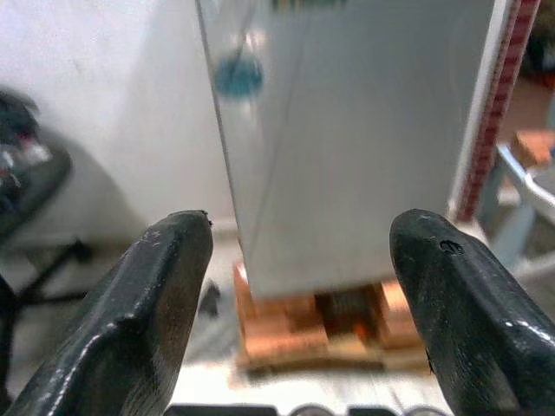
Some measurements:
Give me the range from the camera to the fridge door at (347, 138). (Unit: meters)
0.618 m
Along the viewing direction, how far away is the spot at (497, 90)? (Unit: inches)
40.3 in
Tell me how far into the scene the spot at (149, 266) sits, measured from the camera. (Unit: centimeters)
6.6 cm
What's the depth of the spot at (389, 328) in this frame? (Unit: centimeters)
82.9 cm
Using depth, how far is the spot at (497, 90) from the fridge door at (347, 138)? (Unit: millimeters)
696 mm
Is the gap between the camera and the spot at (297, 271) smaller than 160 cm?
yes
